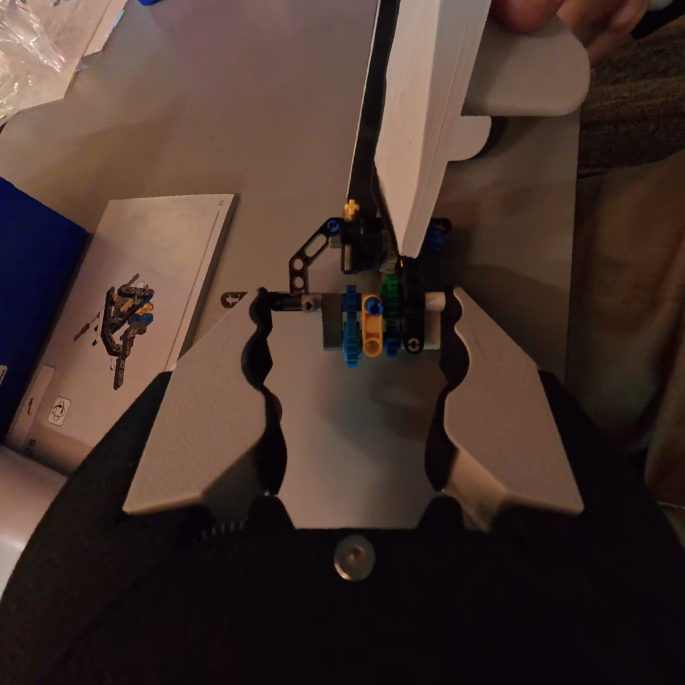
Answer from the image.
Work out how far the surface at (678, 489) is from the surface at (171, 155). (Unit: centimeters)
35.9cm

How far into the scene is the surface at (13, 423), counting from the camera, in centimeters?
24.6cm

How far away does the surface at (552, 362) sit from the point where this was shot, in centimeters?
12.8cm

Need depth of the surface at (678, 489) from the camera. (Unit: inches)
5.4in

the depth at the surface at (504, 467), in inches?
2.6in

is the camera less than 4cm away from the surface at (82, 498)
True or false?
false

